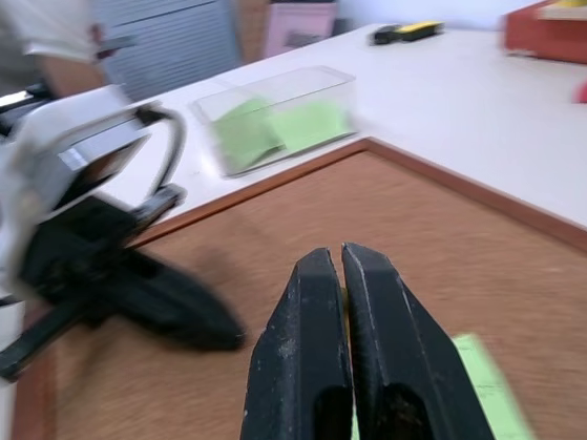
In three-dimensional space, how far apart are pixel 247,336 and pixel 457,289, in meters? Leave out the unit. 0.106
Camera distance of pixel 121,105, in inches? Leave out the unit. 7.0
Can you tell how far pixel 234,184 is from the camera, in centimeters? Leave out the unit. 37.3
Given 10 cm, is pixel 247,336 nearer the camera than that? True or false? False.
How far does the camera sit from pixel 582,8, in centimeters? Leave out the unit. 42.8
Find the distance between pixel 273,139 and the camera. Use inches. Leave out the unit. 15.8
